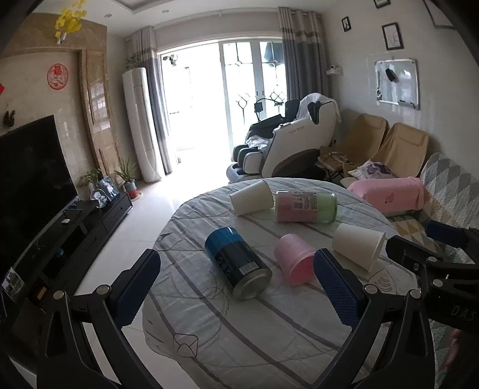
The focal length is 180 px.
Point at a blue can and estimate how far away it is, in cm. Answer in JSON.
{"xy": [237, 264], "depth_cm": 23.4}
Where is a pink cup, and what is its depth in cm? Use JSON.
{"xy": [295, 263], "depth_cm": 22.8}
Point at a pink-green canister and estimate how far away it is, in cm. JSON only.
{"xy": [305, 207], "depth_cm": 35.2}
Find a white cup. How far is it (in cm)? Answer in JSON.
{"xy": [358, 244], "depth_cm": 24.0}
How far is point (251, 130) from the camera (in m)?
2.199
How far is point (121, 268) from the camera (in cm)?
113.5
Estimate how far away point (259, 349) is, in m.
0.168
